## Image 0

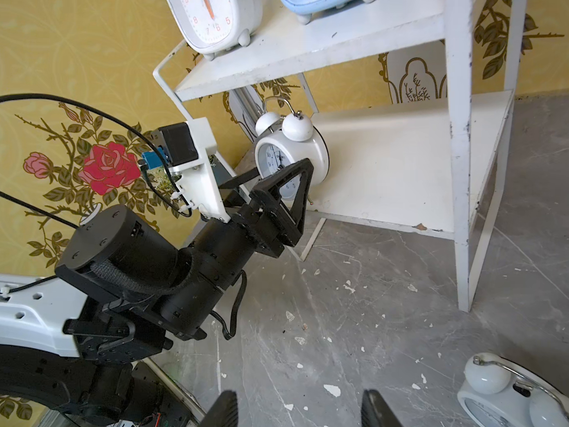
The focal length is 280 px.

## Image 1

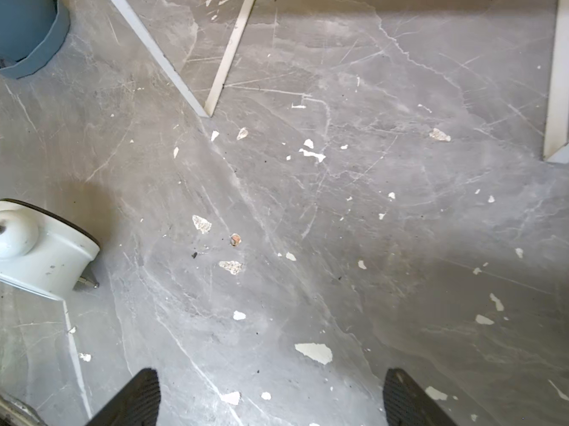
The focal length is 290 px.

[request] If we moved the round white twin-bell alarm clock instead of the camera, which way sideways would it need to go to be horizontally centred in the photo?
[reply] right
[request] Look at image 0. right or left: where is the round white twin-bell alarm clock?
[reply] right
